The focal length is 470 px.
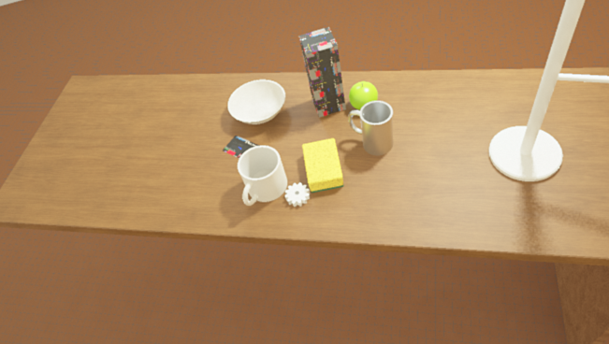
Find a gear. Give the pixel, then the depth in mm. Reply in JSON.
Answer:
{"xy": [300, 193], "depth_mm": 1019}

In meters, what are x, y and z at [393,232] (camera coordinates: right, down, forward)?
(0.177, 0.121, 0.943)

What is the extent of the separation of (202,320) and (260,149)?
2.573ft

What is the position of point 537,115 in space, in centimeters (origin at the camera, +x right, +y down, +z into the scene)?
(44.0, -10.7, 89.1)

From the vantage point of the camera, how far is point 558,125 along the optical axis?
1.033 m

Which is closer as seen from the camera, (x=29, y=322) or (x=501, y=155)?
(x=501, y=155)

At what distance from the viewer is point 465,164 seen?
1.013 metres

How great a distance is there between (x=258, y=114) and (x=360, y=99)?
26.4 centimetres

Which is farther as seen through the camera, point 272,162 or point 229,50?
point 229,50

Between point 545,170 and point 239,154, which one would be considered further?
point 239,154

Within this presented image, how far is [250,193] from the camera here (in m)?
1.037

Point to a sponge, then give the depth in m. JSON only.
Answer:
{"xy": [323, 165], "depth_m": 1.026}

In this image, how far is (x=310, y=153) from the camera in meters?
1.052

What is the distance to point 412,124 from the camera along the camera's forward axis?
110.2 centimetres

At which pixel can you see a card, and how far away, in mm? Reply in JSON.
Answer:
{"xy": [239, 147], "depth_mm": 1147}

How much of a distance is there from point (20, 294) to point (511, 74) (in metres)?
1.775

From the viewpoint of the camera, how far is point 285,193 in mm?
1033

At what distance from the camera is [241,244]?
1700 millimetres

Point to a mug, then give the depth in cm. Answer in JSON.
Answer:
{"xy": [261, 167], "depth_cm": 108.1}

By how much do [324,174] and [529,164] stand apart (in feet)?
1.386

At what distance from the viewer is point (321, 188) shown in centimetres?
102.2
